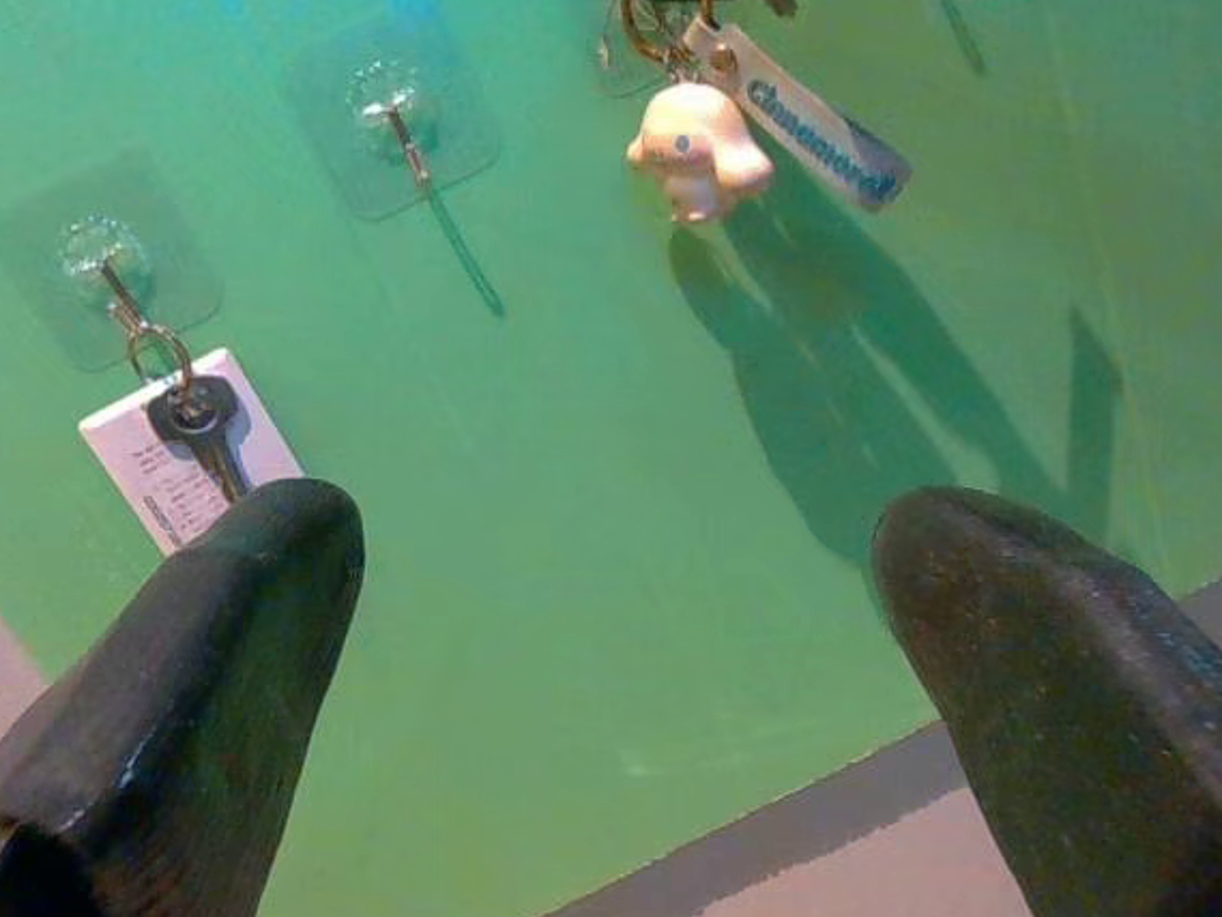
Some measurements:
- If a plate must go to the left of both the pale tag at (168, 488) and the blue-lettered tag at (797, 123) in the image, which one must it go beside, the blue-lettered tag at (797, 123) or the pale tag at (168, 488)?
- the pale tag
- Looking at a see-through print of this image from behind, is the pale tag at (168, 488) to the left or right of the white plush charm?
- right
